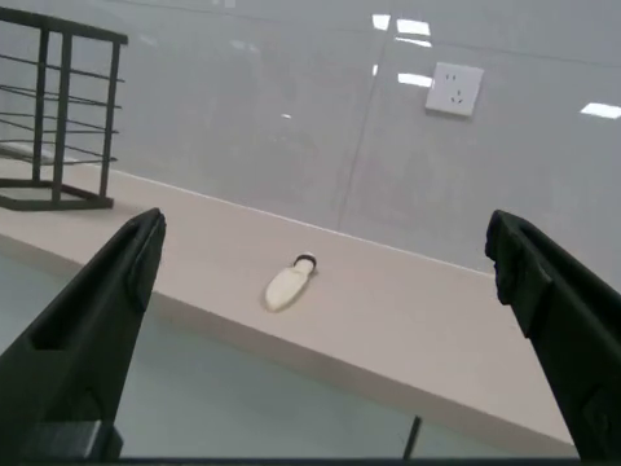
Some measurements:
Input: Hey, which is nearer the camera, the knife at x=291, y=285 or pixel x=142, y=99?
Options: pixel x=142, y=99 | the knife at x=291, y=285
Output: the knife at x=291, y=285
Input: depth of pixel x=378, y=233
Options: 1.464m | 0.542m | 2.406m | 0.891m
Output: 0.891m
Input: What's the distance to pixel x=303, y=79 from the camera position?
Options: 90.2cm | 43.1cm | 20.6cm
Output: 90.2cm
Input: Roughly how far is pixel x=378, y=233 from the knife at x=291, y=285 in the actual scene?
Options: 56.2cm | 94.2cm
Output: 56.2cm
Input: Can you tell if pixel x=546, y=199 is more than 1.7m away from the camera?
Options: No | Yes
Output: No
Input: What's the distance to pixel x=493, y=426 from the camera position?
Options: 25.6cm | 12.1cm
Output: 25.6cm
